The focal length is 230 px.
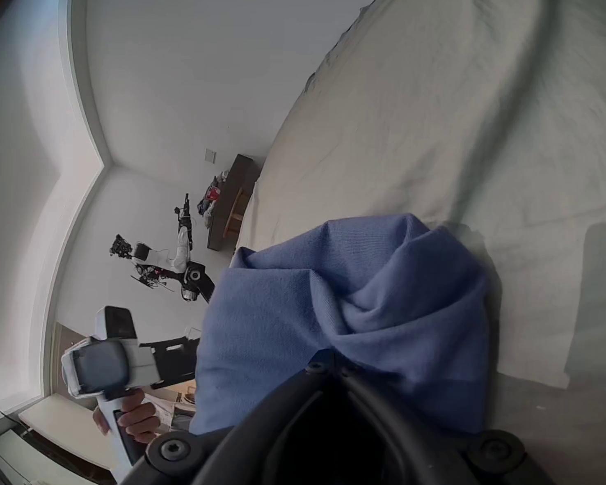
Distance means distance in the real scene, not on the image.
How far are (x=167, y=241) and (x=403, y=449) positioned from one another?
9.054 ft

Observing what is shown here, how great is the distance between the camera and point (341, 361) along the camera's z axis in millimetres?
88

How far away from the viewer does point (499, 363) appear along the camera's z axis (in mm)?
49

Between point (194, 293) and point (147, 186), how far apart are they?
61.72 inches

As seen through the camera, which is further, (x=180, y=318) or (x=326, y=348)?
(x=180, y=318)

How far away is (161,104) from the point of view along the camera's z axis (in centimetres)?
145.4

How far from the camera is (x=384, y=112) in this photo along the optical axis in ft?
0.593

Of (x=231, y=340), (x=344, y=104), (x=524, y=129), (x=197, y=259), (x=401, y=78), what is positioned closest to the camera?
(x=524, y=129)

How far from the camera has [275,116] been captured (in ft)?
4.872

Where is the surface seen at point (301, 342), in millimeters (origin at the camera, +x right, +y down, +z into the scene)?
(-2, 50, 111)

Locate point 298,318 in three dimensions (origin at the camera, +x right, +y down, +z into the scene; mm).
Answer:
(-3, 38, 114)

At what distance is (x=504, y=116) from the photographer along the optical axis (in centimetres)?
6.8

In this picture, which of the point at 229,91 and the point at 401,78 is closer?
the point at 401,78

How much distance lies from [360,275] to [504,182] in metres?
0.075

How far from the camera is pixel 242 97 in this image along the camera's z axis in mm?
1374

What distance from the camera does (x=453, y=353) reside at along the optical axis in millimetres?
59

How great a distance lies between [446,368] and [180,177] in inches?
111.24

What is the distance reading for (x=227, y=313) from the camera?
13.9 cm

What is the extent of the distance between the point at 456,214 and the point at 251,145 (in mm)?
1948

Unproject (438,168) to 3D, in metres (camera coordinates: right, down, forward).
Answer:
(0.068, -0.039, 0.103)

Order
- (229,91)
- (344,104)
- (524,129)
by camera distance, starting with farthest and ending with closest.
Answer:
(229,91) > (344,104) > (524,129)

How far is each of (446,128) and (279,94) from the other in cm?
151.6

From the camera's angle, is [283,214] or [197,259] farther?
[197,259]
